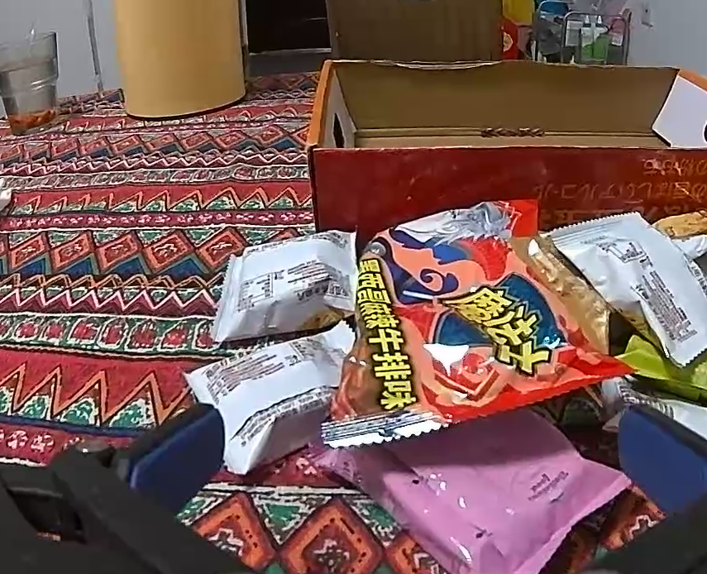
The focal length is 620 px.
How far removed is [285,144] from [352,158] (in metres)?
0.232

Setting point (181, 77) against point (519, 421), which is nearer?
point (519, 421)

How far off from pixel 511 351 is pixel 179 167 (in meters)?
0.373

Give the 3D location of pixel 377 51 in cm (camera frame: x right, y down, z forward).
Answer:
(4.2, -47.8, 119.7)

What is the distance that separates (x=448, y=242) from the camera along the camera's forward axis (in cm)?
25.9

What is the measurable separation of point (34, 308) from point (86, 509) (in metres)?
0.286

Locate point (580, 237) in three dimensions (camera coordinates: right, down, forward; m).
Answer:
(0.100, -0.021, 0.259)

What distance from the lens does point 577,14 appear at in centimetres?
193.4

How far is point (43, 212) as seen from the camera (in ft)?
1.422

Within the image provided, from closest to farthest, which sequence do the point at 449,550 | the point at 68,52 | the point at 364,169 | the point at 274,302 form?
the point at 449,550
the point at 274,302
the point at 364,169
the point at 68,52

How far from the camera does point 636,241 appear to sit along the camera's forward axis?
0.819 feet

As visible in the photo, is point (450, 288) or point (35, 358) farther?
point (35, 358)

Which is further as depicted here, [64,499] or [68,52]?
[68,52]

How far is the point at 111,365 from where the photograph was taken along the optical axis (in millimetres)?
279

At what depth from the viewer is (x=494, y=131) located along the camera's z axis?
1.726 ft

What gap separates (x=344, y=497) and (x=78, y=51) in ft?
9.775

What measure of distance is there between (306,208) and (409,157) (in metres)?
0.123

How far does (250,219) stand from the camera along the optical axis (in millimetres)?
403

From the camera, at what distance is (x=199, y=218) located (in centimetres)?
40.9

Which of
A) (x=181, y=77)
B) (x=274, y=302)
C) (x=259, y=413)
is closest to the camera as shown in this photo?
(x=259, y=413)

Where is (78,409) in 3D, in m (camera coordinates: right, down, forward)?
(-0.123, 0.055, 0.253)

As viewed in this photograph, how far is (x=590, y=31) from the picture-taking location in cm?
185.1

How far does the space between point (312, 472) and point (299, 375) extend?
0.039 m
